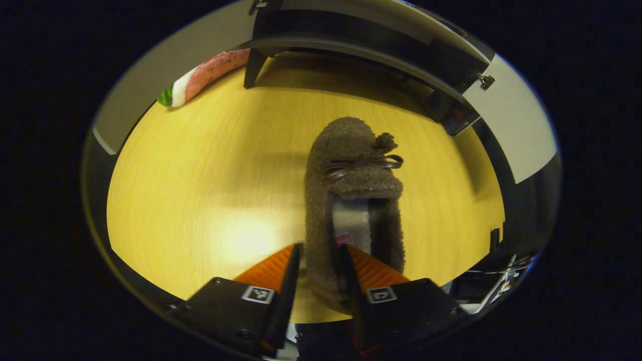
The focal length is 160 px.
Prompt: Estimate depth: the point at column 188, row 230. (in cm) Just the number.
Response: 11.5

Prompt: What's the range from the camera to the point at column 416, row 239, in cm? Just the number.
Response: 14.9

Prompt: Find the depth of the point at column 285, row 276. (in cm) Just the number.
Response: 7.8

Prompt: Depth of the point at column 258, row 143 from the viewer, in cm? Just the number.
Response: 15.9

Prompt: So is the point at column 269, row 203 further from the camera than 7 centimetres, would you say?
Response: Yes.

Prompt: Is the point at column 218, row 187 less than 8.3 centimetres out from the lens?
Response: No.

